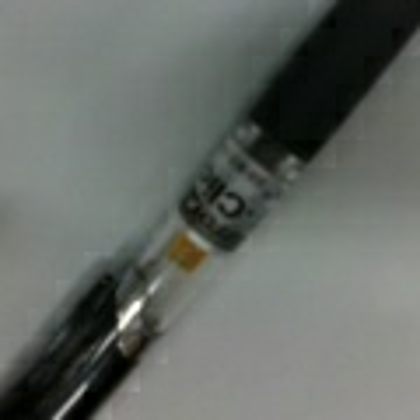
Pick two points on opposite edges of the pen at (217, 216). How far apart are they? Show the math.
True size ≈ 1.1 cm
Endpoints: (187, 190), (242, 238)
Apparent size = √((242 − 187)² + (238 − 190)²) = 73 px
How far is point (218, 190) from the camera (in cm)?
7.9
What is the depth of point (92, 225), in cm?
9.2
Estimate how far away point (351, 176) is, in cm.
8.8
